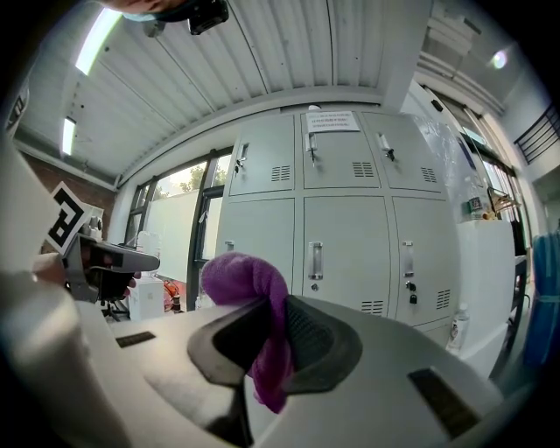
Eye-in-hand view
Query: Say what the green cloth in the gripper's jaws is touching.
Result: The cloth in the gripper's jaws is purple, not green, and it is touching the dark gripper fingers.
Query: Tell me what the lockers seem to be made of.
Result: Painted metal
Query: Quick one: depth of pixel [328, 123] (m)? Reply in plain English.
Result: I'd say 0.459 meters.
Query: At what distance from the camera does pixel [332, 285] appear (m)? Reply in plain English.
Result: 0.340 meters.
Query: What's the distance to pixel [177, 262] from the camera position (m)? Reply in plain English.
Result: Somewhere near 1.460 meters.
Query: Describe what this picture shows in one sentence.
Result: A wide-angle view shows a gripper holding a purple cloth in front of a bank of grey lockers, with another gripper device bearing a black-and-white marker at the left and windows in the background.
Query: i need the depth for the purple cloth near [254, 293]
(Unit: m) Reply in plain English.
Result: 0.103 meters from the camera.
